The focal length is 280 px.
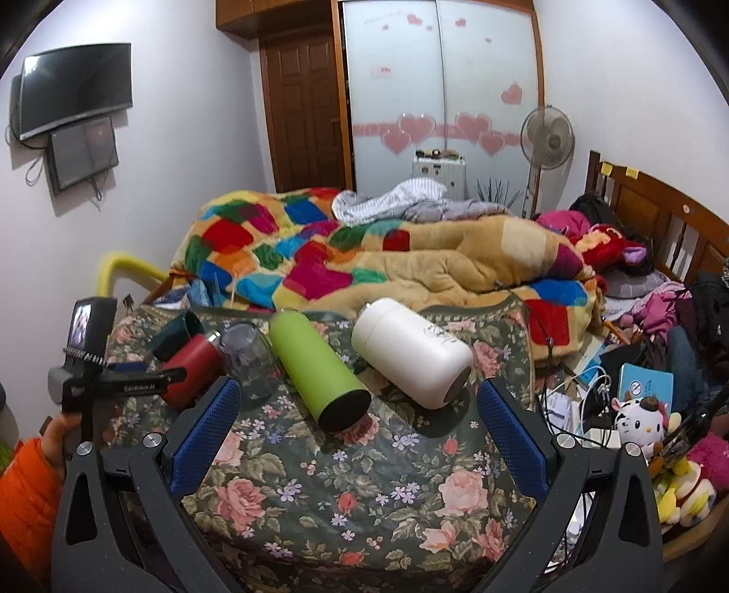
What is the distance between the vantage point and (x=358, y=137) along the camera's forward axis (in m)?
1.914

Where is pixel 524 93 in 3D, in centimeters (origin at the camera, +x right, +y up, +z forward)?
(128.6, 158.4, 141.1)

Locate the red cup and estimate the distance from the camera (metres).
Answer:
(192, 370), 0.330 metres

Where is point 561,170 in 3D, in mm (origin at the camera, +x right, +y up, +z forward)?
(1458, 928, 1442)

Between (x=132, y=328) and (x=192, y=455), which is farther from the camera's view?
(x=132, y=328)

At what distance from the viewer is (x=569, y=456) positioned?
0.056 m

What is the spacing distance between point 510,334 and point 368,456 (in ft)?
1.066

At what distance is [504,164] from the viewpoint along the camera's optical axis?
1.787m

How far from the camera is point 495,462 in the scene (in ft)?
0.798

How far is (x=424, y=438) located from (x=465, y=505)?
0.308 feet

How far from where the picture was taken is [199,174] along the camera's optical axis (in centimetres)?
171.0

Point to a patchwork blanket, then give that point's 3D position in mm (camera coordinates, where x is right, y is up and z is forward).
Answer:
(319, 256), at (-100, 126, 774)

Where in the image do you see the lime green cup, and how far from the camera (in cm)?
(319, 374), 29.4 cm

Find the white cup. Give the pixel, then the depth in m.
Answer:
[410, 351], 0.289 m

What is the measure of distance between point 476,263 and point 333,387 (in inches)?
20.74

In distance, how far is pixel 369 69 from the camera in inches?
61.58

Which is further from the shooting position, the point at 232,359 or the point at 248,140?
the point at 248,140

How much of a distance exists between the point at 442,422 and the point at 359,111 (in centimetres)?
217.0

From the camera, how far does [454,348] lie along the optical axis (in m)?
0.275

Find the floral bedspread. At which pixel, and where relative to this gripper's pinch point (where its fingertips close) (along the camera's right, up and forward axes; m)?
[346,493], offset (-0.010, -0.159, 0.111)

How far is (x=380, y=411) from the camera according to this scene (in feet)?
1.040

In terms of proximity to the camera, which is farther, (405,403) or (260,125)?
(260,125)
